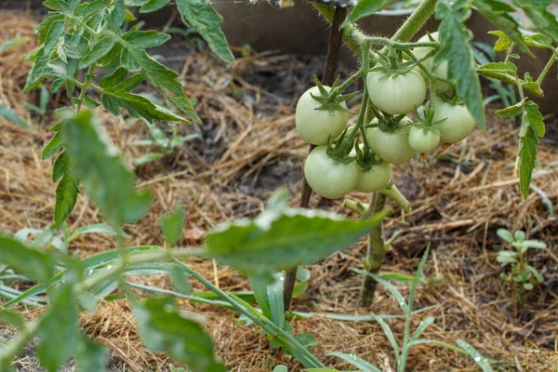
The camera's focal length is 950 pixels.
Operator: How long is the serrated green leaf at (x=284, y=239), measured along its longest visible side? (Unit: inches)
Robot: 4.0 inches.
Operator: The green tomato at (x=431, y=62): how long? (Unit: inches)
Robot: 2.0 inches.
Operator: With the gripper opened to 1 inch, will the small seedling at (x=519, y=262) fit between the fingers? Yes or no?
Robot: No.
